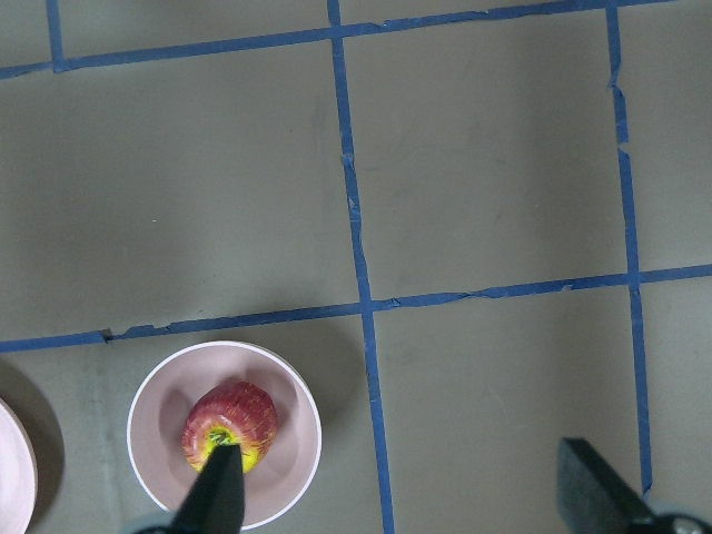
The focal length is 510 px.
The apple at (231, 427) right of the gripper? No.
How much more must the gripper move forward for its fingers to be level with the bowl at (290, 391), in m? 0.288 m more.
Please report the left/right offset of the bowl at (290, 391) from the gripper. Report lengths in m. 0.073 m to the left, more or less.
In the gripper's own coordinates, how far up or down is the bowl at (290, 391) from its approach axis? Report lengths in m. It's 0.078 m down.
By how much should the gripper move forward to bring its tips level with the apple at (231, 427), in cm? I'd say 23.9 cm.
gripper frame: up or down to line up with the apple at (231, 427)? It's down.
